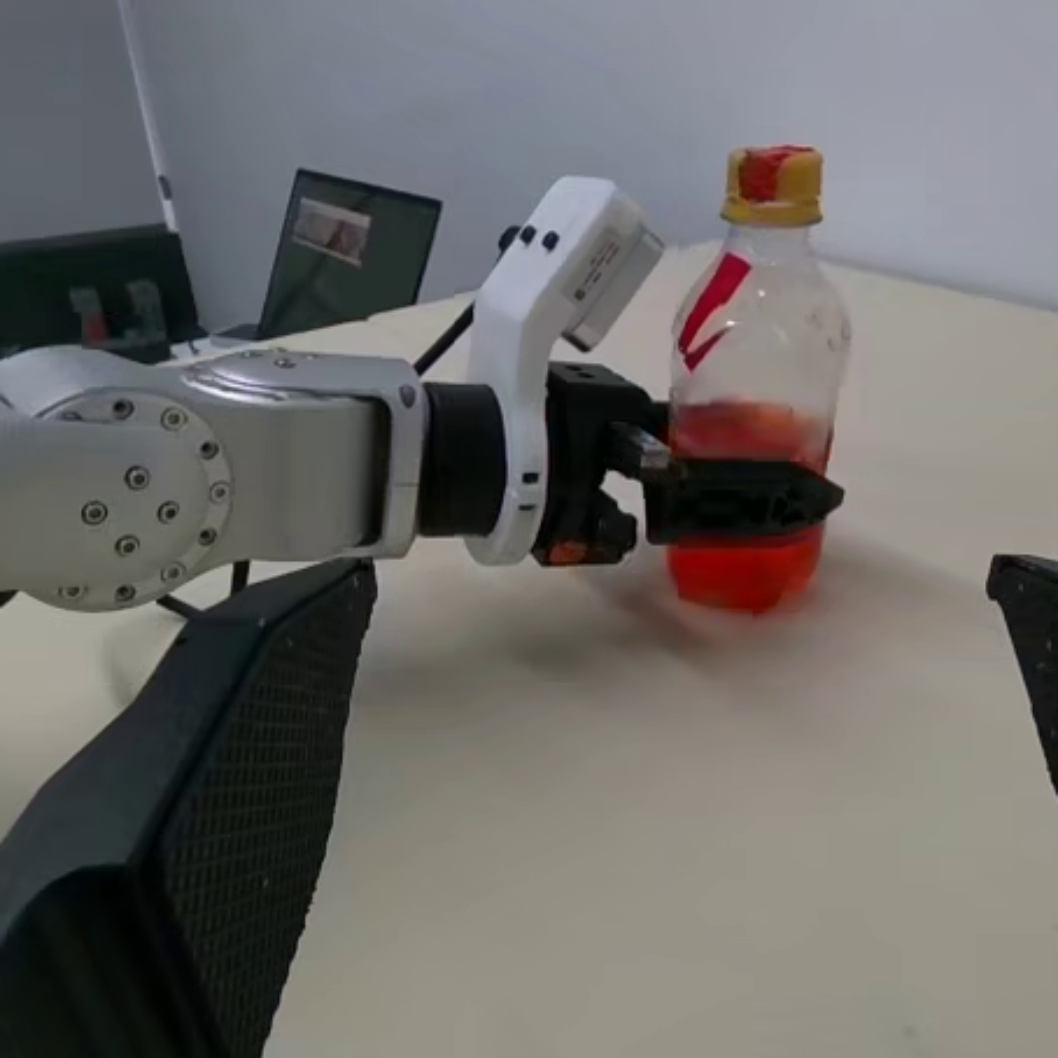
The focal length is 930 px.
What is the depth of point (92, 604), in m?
0.227
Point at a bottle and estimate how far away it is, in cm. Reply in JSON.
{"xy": [760, 334], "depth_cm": 29.2}
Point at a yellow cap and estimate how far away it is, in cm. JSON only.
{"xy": [772, 182], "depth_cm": 28.0}
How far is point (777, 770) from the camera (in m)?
0.276
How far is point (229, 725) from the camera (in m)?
0.065
